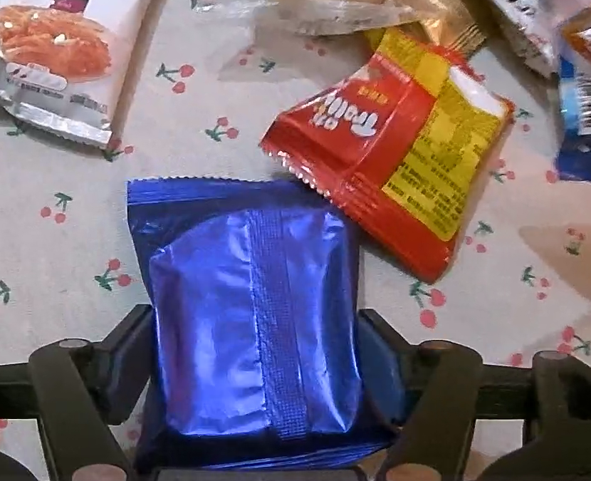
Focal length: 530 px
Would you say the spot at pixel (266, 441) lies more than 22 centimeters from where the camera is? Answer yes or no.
no
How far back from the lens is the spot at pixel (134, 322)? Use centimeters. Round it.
13 centimeters or so.
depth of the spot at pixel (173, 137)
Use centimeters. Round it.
Around 19 centimeters.
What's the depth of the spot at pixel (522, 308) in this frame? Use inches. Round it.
7 inches, roughly.
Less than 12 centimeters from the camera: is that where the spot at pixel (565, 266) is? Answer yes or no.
no
